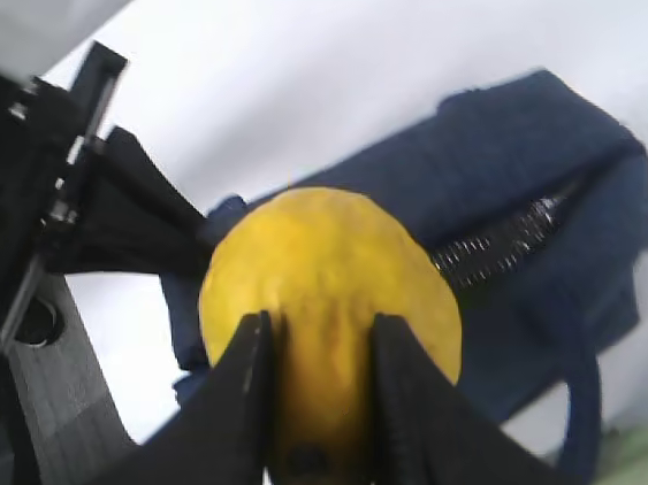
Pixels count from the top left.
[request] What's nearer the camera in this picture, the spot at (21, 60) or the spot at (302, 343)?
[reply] Between the spot at (302, 343) and the spot at (21, 60), the nearer to the camera turns out to be the spot at (302, 343).
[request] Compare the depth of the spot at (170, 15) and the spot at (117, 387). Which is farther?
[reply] For the spot at (170, 15) versus the spot at (117, 387), the deeper object is the spot at (170, 15).
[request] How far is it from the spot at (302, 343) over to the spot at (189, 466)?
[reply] The distance of the spot at (302, 343) from the spot at (189, 466) is about 0.040 meters.
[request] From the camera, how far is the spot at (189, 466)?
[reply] In this image, the depth of the spot at (189, 466) is roughly 0.068 meters.
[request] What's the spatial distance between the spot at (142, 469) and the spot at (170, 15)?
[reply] The vector from the spot at (142, 469) to the spot at (170, 15) has a length of 0.658 meters.
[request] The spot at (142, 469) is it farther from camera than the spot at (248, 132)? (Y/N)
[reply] N
